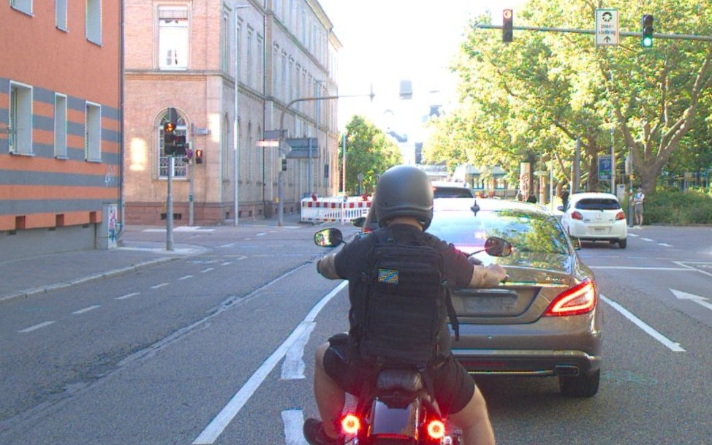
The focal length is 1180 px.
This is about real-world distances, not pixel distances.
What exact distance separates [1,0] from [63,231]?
20.1 feet

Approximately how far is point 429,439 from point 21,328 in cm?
1039

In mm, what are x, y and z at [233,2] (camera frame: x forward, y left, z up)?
(51691, 5293, 9122)

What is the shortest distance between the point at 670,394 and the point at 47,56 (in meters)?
19.8

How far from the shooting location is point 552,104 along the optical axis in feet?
233

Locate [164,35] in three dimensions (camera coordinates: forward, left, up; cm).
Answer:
(4936, 787, 736)

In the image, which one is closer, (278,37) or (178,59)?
(178,59)

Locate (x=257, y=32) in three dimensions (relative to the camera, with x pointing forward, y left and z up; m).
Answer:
(58.53, 4.81, 8.91)

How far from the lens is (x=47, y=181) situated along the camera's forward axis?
85.1 feet

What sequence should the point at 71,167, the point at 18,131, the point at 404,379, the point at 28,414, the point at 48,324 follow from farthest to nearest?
the point at 71,167 > the point at 18,131 > the point at 48,324 > the point at 28,414 > the point at 404,379

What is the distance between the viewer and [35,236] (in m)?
25.8

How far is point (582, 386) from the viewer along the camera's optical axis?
8.61 m

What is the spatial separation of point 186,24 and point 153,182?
6347 mm

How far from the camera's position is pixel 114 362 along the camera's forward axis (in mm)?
11318

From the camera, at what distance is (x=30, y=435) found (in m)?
7.86

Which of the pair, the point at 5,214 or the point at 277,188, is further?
the point at 277,188

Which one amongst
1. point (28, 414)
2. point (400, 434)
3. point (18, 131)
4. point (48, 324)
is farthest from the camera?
point (18, 131)

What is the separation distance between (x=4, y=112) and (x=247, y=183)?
32.3m

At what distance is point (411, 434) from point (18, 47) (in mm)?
21412

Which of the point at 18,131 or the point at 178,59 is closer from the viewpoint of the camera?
the point at 18,131

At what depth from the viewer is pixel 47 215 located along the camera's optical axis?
26.0 m

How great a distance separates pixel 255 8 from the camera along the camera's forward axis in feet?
189

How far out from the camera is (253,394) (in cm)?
910
